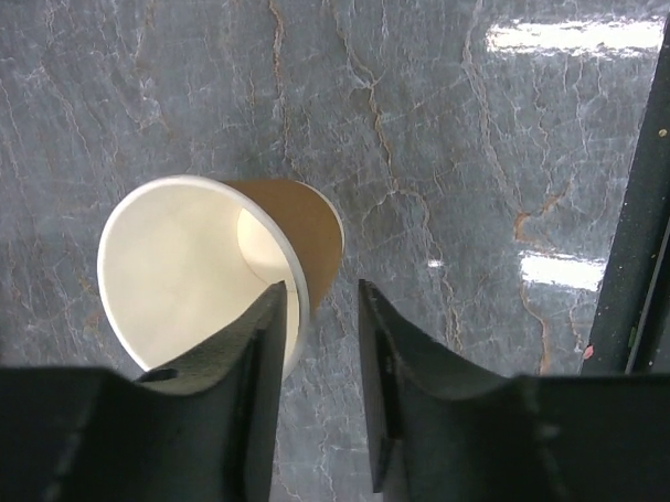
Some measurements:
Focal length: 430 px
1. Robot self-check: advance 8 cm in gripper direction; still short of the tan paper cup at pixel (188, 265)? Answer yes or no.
No
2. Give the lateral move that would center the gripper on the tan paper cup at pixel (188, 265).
Estimate: 6.1 cm left.
